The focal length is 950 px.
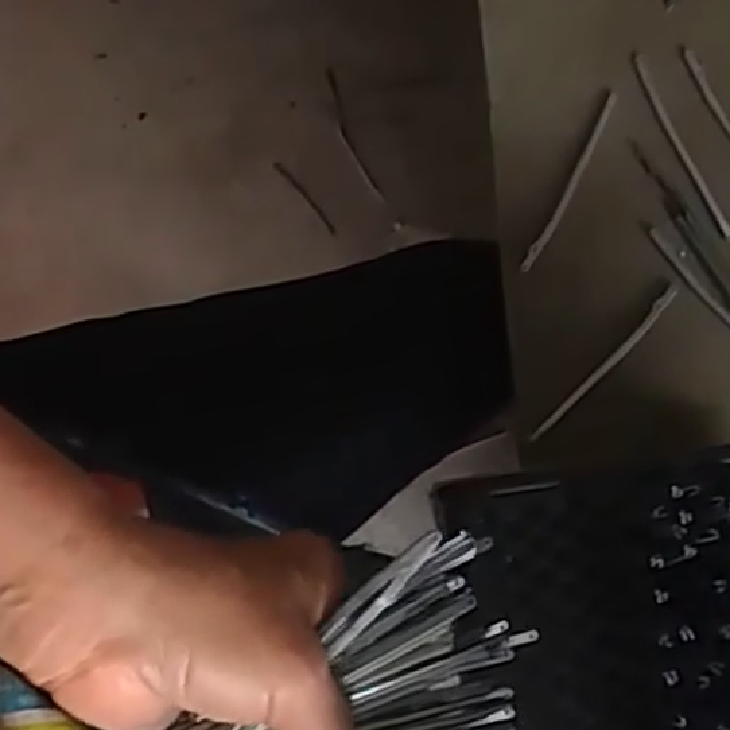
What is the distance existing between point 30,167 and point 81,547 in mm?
844

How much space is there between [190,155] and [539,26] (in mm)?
621

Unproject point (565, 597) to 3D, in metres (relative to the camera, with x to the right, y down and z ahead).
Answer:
(0.073, 0.085, 0.353)

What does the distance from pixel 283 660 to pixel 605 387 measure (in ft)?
0.764

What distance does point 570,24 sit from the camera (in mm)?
488

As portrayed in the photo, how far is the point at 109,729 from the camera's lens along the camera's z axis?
290 mm

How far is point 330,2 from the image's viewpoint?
1.052m

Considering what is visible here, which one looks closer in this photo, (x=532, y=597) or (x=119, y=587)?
(x=119, y=587)

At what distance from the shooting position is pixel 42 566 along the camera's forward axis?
0.881 feet

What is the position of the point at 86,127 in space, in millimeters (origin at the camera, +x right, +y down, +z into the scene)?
(-302, -259, 1025)

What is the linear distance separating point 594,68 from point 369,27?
61.1 cm

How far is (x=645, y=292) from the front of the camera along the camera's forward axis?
0.462 meters

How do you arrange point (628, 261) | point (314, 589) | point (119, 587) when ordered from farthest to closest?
1. point (628, 261)
2. point (314, 589)
3. point (119, 587)

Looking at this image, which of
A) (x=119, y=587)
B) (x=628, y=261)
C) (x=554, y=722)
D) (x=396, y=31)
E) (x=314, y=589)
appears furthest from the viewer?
(x=396, y=31)

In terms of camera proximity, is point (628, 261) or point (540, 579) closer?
point (540, 579)

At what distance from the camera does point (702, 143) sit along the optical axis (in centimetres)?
48.2

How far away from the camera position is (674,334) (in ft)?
1.493

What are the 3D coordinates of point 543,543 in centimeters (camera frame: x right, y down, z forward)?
(6.6, 6.6, 35.8)

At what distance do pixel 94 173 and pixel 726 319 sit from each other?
2.484 ft

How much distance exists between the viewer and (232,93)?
103.9 centimetres

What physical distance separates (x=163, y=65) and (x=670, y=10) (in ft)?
2.208

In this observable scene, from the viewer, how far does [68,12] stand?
1025 millimetres
